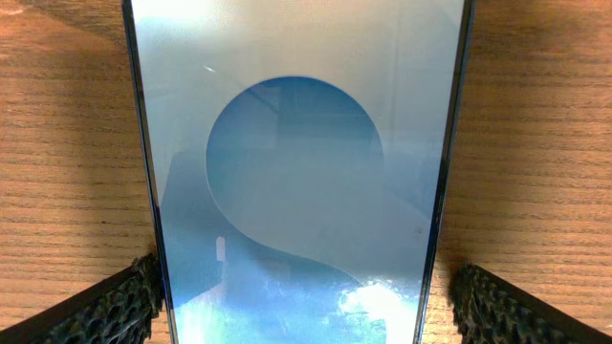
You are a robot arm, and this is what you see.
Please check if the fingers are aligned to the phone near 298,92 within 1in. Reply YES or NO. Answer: NO
